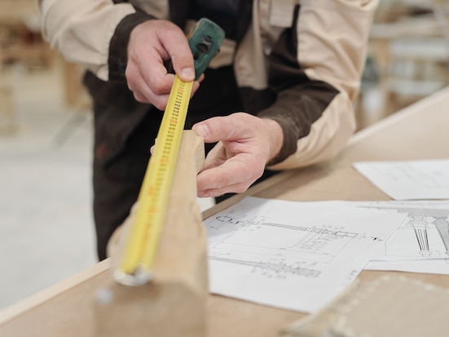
The blueprint sheet @ <292, 250> and the tape measure @ <165, 165>: distance? 19.2 cm.
Of the blueprint sheet @ <292, 250> and the green tape measure housing @ <204, 43>, which is a longer way from the camera? The green tape measure housing.
Would the tape measure @ <165, 165> make it through a 6 cm-wide passage? Answer yes or no. Yes.
Range to the tape measure @ <165, 165>? 90.7 cm.
